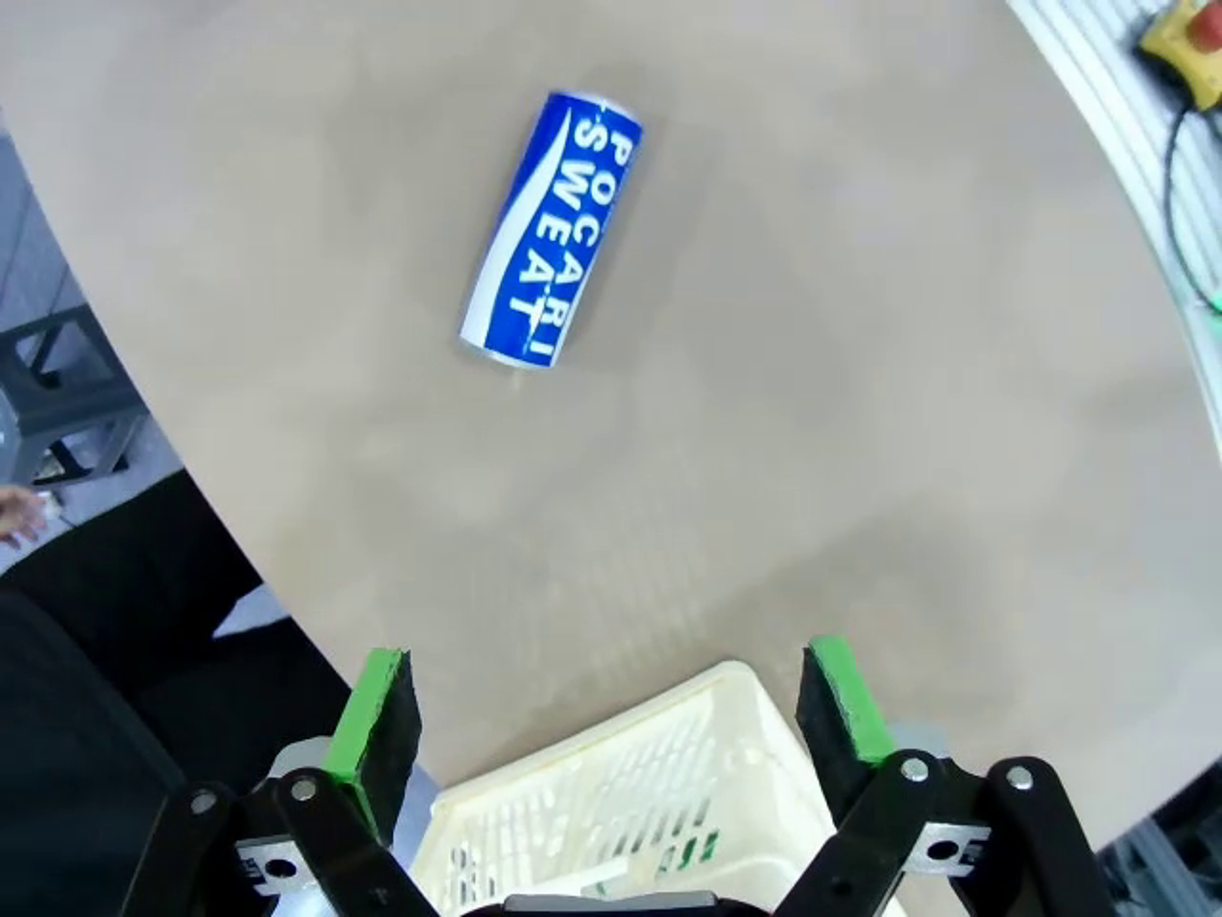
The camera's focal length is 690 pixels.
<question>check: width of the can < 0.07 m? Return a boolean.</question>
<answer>true</answer>
